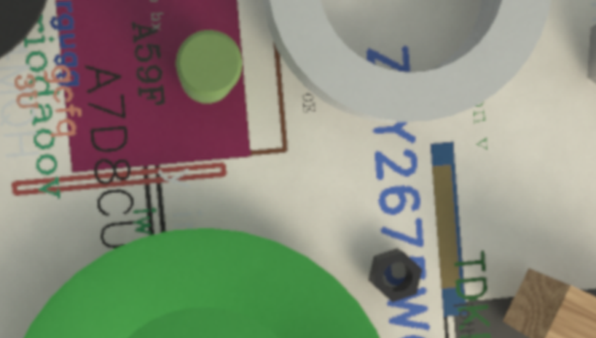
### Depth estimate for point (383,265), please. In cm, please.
It's about 31.8 centimetres away.

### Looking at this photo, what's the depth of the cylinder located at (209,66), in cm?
Estimated at 25.0 centimetres.

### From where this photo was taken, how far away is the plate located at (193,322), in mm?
I'd say 314 millimetres.

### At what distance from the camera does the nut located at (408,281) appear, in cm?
32.4 centimetres or so.

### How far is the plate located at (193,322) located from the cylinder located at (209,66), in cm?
That's roughly 12.1 centimetres.

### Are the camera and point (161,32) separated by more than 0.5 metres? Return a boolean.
False

